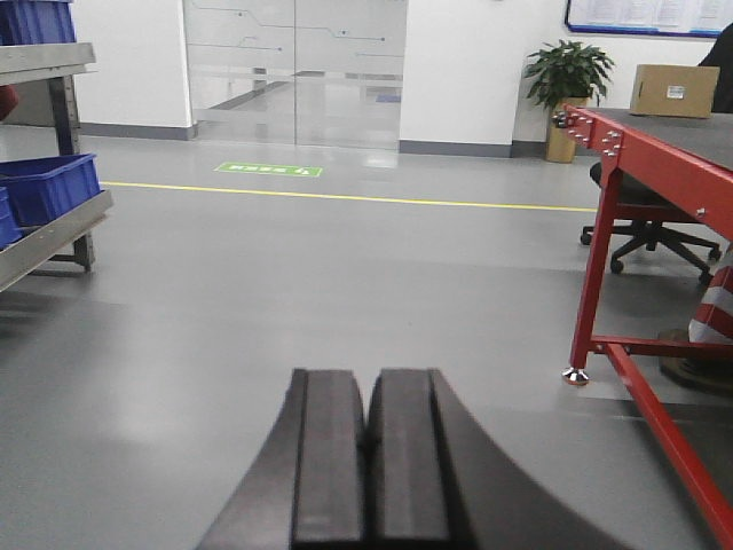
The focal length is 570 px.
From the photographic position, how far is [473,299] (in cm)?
228.0

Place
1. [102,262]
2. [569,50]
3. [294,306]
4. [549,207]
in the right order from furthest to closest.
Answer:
1. [569,50]
2. [549,207]
3. [102,262]
4. [294,306]

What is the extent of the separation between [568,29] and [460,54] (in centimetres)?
92.2

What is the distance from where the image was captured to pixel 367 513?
8.2cm

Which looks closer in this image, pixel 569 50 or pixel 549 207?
pixel 549 207

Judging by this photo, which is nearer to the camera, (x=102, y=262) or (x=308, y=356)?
(x=308, y=356)

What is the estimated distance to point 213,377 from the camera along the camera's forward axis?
1.714 m

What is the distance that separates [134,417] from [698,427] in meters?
1.559

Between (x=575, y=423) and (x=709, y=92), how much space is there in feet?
3.564

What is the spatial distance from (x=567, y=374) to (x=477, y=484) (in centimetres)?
183.9

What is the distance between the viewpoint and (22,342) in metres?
1.858

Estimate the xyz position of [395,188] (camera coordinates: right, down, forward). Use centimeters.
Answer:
(17.7, -46.4, 378.5)

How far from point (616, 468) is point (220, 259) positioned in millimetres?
1791

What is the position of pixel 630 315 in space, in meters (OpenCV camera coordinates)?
(1.017, 0.228, 2.217)

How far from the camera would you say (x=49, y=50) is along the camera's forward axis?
5.852 ft

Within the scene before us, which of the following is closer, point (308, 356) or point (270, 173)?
point (308, 356)

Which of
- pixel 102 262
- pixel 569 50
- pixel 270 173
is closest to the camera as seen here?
pixel 102 262

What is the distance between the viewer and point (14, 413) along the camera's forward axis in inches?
60.32

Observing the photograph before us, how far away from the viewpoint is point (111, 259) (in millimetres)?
2508

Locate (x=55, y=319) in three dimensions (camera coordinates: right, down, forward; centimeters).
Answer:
(-111.1, 21.9, 200.5)

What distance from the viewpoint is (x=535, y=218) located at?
3.299 m

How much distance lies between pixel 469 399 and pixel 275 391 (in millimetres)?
568

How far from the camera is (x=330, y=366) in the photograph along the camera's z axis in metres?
1.740
